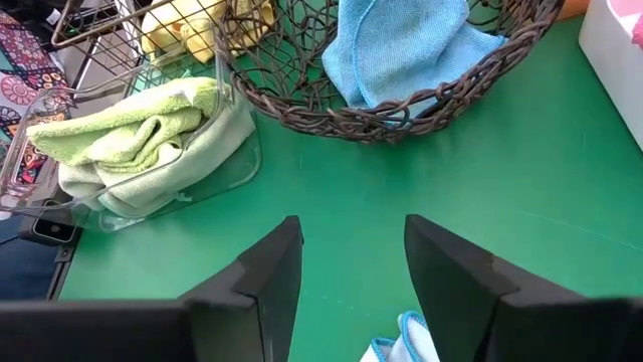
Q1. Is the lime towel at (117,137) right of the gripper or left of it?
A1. left

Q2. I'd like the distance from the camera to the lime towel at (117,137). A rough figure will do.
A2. 33 cm

